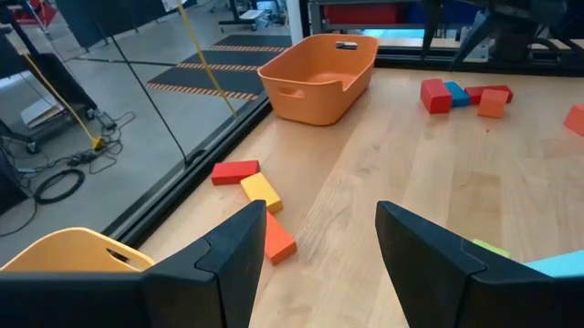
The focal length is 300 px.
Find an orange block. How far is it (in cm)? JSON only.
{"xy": [494, 99], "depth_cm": 40.8}
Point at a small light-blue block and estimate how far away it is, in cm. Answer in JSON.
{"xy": [461, 98], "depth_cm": 44.6}
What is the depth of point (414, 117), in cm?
44.8
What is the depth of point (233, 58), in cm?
316.3
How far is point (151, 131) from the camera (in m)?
2.252
